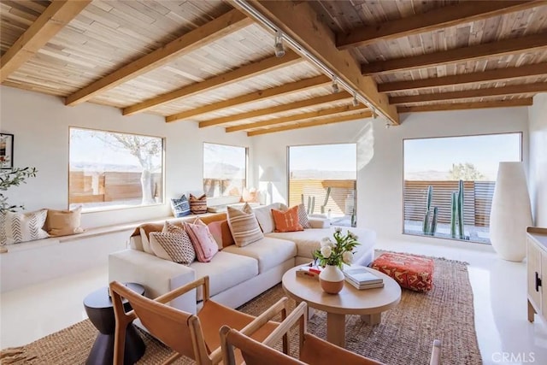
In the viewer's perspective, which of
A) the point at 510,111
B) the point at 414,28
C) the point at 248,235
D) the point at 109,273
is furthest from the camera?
the point at 510,111

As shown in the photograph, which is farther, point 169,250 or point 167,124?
point 167,124

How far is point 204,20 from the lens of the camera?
225 centimetres

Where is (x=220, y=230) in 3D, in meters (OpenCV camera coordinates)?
(-0.65, 0.60, 3.34)

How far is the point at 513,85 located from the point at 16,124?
6875mm

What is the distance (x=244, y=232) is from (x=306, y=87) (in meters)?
2.09

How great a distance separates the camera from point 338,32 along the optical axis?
249cm

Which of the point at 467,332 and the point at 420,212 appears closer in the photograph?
the point at 467,332

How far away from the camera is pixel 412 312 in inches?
104

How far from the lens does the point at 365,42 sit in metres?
2.41

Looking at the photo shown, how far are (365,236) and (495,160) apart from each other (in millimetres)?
3028

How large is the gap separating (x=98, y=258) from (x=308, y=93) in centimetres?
409

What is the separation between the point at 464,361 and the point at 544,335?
957 mm

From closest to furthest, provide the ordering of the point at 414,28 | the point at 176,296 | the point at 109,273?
the point at 176,296
the point at 414,28
the point at 109,273

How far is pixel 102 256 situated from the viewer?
4.05 m

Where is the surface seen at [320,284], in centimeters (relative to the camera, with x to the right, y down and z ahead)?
(38, 84, 221)

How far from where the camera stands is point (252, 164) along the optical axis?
7.54 meters

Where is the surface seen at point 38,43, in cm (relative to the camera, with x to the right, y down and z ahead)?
(-200, -118, 228)

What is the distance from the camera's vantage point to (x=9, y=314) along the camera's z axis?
2609mm

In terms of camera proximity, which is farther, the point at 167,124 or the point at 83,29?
the point at 167,124

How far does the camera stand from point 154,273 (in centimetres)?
222

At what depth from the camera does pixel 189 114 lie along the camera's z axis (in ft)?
16.8

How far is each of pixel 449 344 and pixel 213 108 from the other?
445cm
